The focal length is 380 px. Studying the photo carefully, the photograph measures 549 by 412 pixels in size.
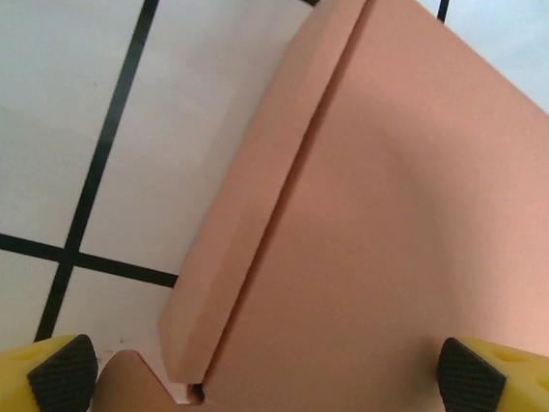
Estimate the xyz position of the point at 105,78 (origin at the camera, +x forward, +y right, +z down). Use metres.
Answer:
(0.104, -0.047, -0.035)

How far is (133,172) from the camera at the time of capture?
4.19 inches

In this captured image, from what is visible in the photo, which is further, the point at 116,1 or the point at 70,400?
the point at 116,1

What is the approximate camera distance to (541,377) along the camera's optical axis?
0.233 ft

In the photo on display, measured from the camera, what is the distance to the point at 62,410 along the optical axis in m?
0.078

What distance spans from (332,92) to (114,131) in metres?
0.061

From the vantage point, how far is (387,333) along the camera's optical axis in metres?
0.092

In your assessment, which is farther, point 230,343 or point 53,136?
point 53,136

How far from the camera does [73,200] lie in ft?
0.329

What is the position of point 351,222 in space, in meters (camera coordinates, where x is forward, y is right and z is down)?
(0.087, 0.017, 0.004)

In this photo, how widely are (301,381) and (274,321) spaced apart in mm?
15

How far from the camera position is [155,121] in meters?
0.109

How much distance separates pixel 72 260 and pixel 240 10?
89 mm

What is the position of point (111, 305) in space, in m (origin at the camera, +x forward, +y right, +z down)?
(0.104, -0.045, 0.028)

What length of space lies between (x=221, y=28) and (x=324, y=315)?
89 millimetres

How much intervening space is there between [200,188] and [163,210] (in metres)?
0.013

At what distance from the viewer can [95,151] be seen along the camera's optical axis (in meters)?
0.103

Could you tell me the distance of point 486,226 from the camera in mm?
105

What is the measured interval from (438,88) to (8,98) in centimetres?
10.9

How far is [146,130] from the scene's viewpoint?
10.8cm

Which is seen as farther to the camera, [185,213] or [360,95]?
[185,213]
